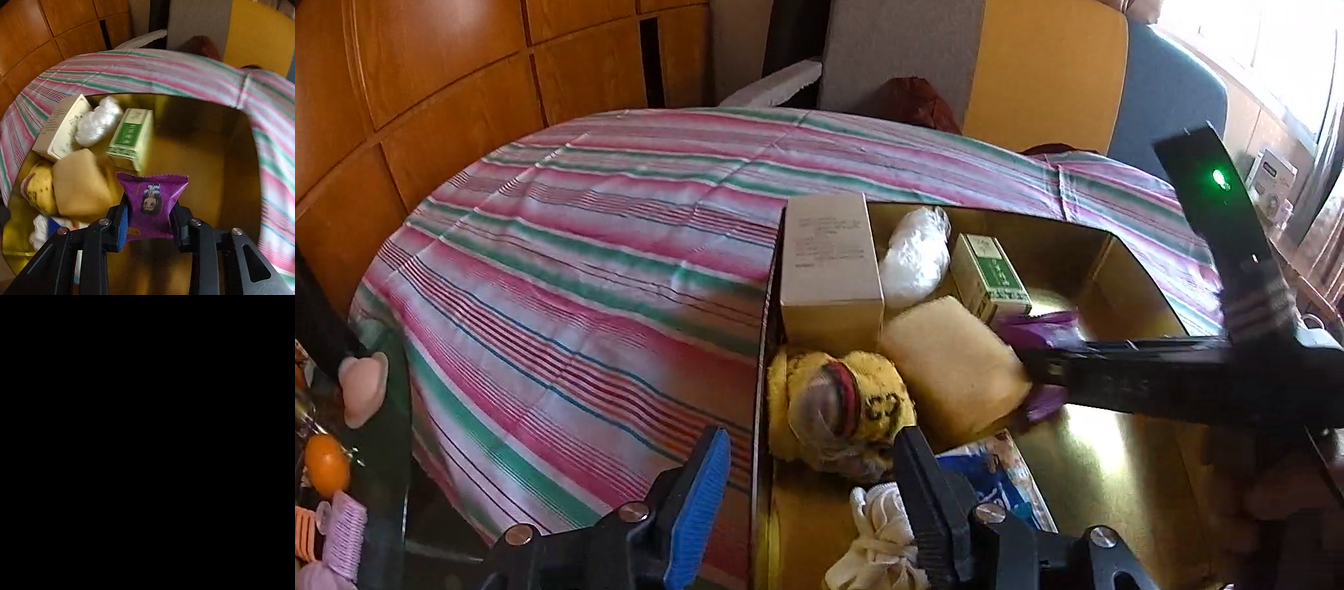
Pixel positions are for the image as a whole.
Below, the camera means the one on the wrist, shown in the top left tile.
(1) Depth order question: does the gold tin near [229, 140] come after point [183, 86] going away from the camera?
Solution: No.
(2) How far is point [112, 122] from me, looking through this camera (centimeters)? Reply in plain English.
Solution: Point [112, 122] is at a depth of 16.5 cm.
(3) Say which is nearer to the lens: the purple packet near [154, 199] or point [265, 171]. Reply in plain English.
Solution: Of the two, the purple packet near [154, 199] and point [265, 171], the one nearest the camera is the purple packet near [154, 199].
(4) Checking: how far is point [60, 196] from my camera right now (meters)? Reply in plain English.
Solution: Point [60, 196] sits 0.115 m from the camera.
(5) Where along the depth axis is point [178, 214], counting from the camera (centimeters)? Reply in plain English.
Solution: Seen from the camera, point [178, 214] lies at a depth of 7.9 cm.
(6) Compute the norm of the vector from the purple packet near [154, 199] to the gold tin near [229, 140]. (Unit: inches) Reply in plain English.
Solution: The distance from the purple packet near [154, 199] to the gold tin near [229, 140] is 5.7 in.
